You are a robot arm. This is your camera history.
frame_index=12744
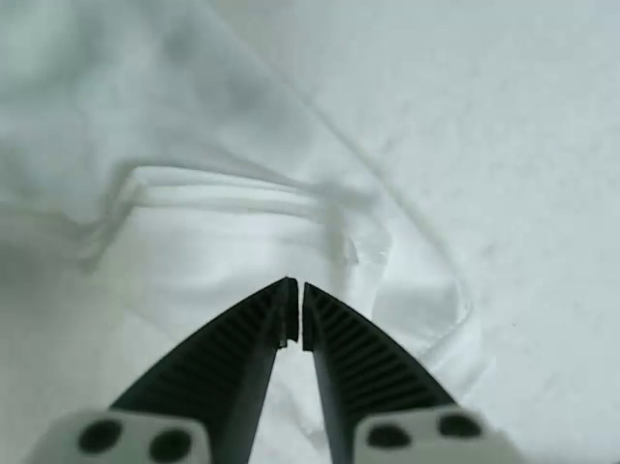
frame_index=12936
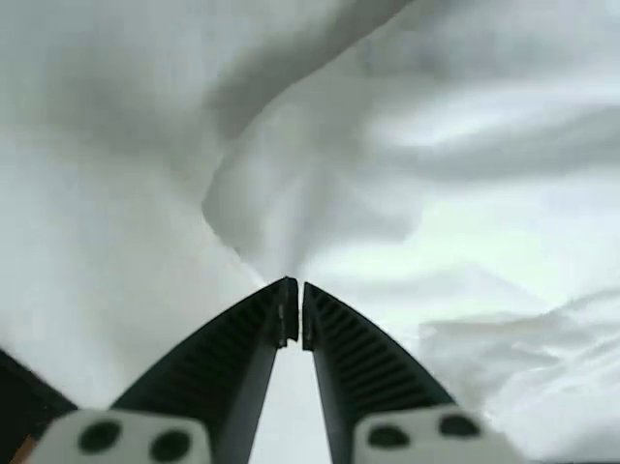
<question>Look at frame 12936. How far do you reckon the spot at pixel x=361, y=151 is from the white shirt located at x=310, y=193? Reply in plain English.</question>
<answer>27 mm or so.</answer>
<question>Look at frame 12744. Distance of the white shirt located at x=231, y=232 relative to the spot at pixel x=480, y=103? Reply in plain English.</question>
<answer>Roughly 122 mm.</answer>
